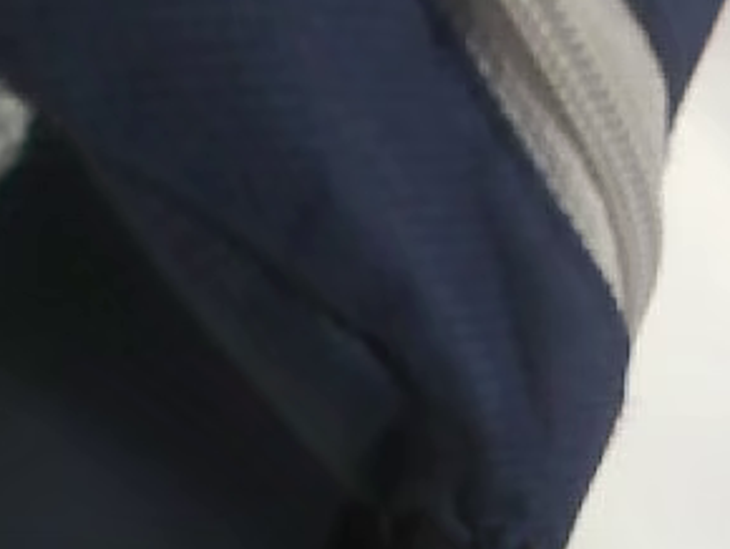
Query: Does the spot at (711, 303) fall at a range of less than 0.9m from the camera?
Result: Yes
Query: Does the spot at (693, 353) fall at a range of less than 0.5m from the camera?
Result: Yes
Query: Does the spot at (711, 386) fall at a range of less than 0.17m from the camera?
Result: No
Query: Does the spot at (650, 376) fall at a range of less than 0.1m from the camera?
Result: No
Query: Does the spot at (685, 341) fall at a range of less than 0.82m from the camera?
Result: Yes
Query: Does the spot at (630, 436) fall at a range of less than 0.8m from the camera?
Result: Yes
